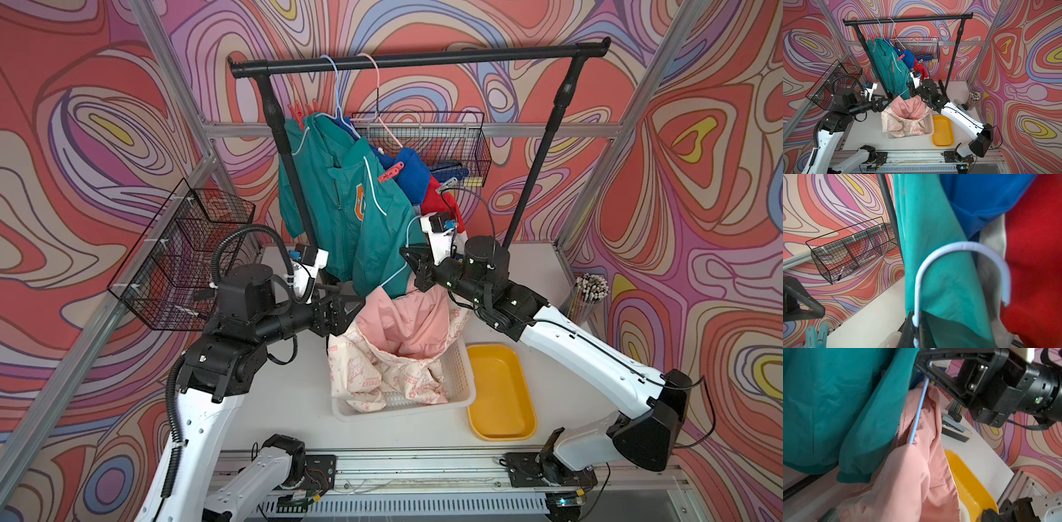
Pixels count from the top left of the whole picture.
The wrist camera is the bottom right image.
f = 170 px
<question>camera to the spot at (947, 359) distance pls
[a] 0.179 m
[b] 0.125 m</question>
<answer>a</answer>
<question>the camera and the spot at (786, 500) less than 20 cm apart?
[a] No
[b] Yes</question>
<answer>a</answer>
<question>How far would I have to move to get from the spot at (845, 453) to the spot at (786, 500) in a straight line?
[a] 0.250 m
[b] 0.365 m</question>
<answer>a</answer>
